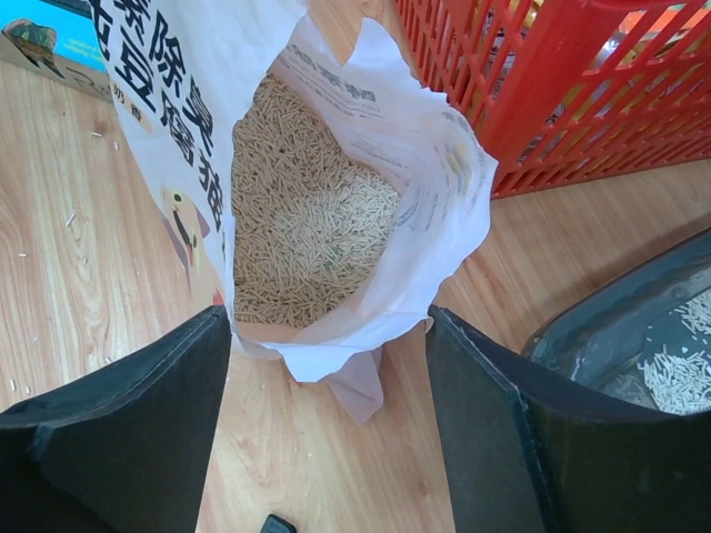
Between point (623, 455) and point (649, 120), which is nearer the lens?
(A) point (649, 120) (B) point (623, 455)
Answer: B
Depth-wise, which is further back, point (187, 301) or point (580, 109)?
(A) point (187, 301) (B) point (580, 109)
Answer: A
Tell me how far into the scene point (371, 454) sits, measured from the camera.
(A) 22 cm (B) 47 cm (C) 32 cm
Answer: C
